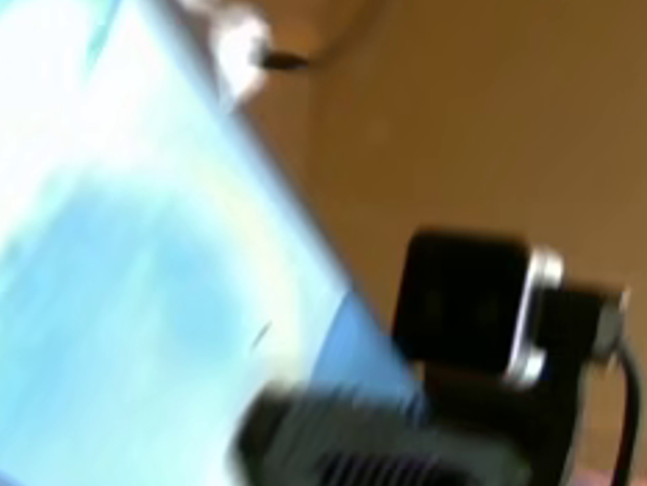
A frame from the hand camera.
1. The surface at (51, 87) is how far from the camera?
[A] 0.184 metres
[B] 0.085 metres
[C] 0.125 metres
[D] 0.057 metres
C
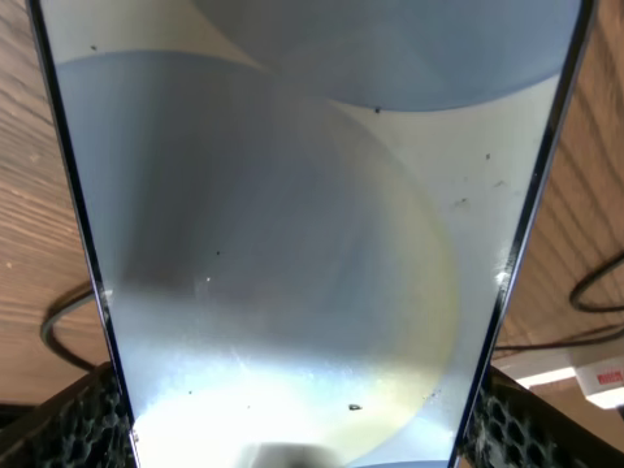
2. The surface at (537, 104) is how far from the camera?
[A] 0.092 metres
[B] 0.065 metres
B
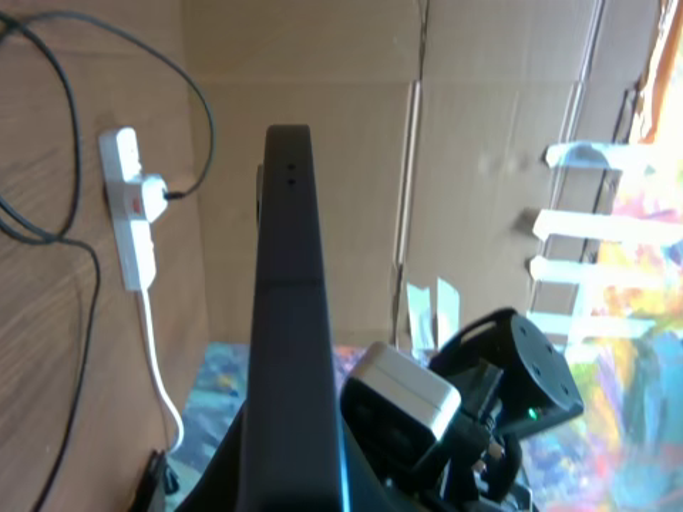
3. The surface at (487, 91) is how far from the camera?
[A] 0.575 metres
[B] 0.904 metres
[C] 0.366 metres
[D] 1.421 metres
B
